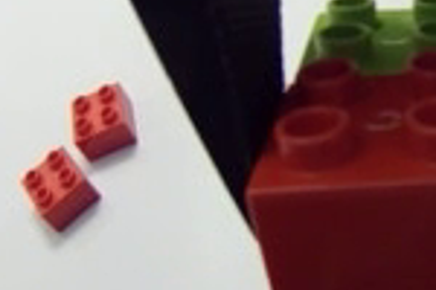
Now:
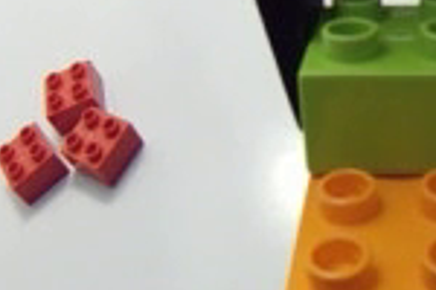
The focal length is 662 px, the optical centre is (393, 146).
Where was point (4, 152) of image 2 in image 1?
[31, 177]
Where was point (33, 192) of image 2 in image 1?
[63, 219]
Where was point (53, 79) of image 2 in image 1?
[81, 103]
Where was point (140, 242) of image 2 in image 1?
[178, 269]
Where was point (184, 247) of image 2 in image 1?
[225, 274]
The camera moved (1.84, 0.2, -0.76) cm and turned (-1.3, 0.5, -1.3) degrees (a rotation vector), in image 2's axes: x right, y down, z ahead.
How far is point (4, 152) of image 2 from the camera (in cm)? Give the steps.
In image 1: (31, 177)
Lens distortion: too large to triangulate
Estimated depth ≈ 32.1 cm
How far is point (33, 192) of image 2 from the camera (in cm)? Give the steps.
In image 1: (63, 219)
Lens distortion: too large to triangulate
Estimated depth ≈ 32.0 cm
